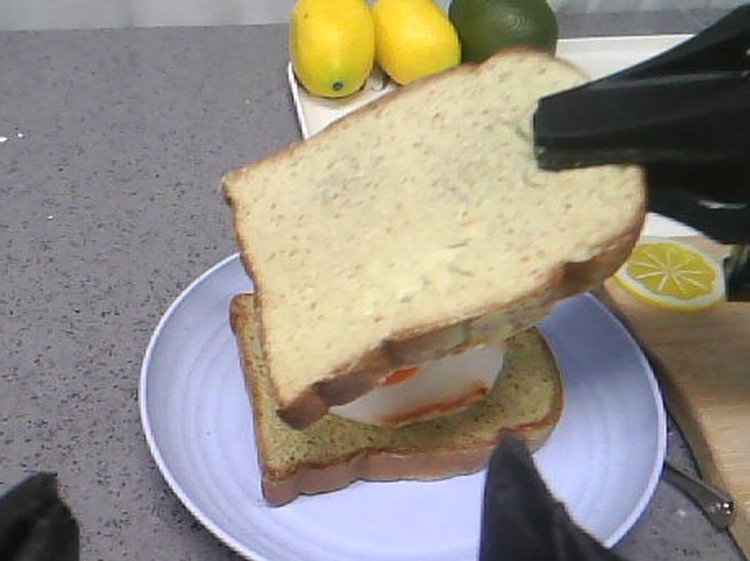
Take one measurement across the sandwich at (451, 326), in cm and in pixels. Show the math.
Actual span ~ 16.0 cm
Opposite edges: (407, 86), (478, 468)
Span in the image = sqrt((478 - 407)**2 + (468 - 86)**2) = 389 px
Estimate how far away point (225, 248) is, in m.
0.471
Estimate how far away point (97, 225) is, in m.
0.485
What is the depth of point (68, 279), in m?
0.448
